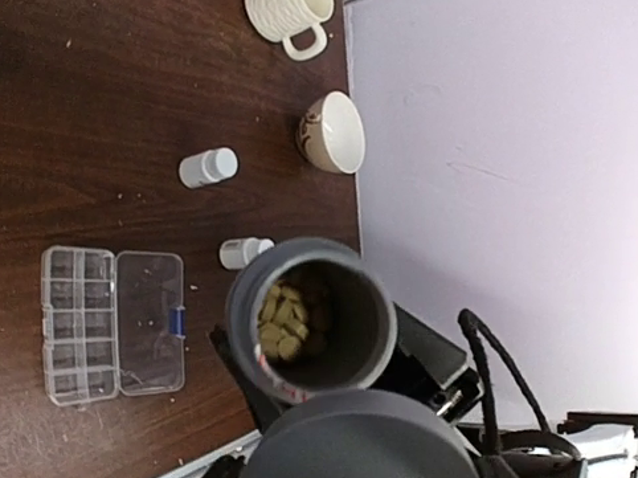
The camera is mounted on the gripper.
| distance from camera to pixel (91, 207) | 14.2 inches |
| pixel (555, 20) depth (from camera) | 24.6 inches |
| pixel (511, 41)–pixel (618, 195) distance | 12.5 inches |
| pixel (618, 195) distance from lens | 22.9 inches |
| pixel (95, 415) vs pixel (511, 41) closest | pixel (95, 415) |
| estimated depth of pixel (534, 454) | 8.2 inches |
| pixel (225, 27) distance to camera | 20.3 inches |
